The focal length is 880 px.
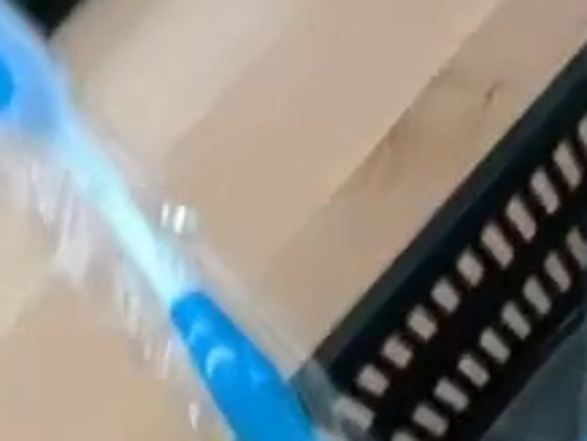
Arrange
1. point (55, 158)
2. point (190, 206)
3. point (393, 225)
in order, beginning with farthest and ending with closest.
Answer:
1. point (190, 206)
2. point (393, 225)
3. point (55, 158)

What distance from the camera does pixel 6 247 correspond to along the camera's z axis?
26.9 centimetres

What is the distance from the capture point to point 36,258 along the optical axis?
26.4cm

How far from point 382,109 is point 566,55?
5.0 centimetres

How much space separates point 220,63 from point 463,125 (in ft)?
0.252

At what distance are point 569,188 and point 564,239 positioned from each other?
1.2 centimetres

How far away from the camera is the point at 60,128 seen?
15.2 centimetres

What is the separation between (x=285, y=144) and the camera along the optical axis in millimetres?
244

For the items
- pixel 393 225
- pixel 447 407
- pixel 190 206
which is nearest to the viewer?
pixel 447 407

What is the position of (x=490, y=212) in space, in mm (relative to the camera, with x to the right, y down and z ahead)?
(36, -2, 159)

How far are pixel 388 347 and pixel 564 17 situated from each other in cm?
11.0

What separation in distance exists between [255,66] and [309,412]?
0.131 meters

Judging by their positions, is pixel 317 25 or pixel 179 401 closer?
pixel 179 401

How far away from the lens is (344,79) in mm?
244

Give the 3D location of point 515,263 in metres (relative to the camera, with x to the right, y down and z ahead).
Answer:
(0.043, 0.008, 0.167)

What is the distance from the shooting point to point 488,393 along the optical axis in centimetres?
18.0

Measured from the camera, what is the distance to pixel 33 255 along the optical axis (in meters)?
0.264

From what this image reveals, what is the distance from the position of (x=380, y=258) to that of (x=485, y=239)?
0.190 ft

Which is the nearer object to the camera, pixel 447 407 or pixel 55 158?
pixel 55 158

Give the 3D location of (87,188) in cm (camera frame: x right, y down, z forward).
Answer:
(-3.1, -0.5, 15.4)

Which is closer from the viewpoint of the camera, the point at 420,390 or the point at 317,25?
the point at 420,390

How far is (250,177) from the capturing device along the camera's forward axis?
24.4cm

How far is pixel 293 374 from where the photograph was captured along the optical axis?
0.154 m
